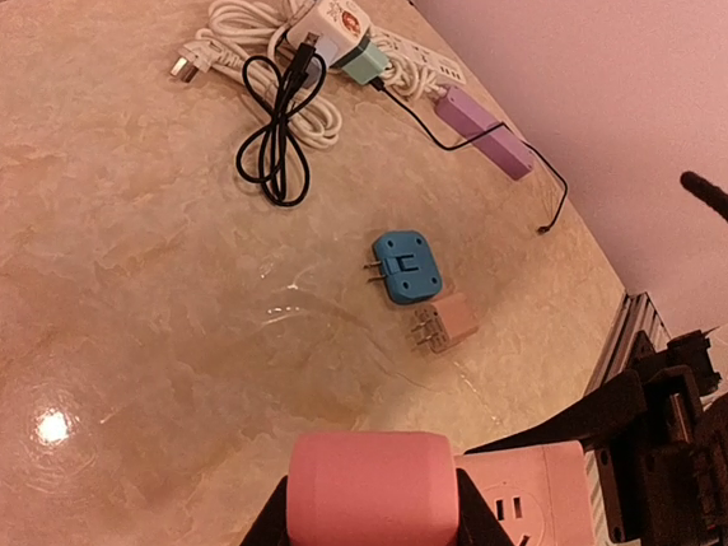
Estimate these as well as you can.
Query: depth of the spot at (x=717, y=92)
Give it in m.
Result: Its depth is about 0.494 m.
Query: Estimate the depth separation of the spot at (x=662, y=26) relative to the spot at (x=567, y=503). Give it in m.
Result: About 0.374 m.
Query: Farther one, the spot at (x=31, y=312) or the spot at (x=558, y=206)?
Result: That would be the spot at (x=558, y=206).
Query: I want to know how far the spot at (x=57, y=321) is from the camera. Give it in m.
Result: I'd say 0.240 m.
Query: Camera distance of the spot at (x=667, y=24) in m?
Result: It's about 0.502 m away.
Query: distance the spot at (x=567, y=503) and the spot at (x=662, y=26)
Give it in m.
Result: approx 0.706 m
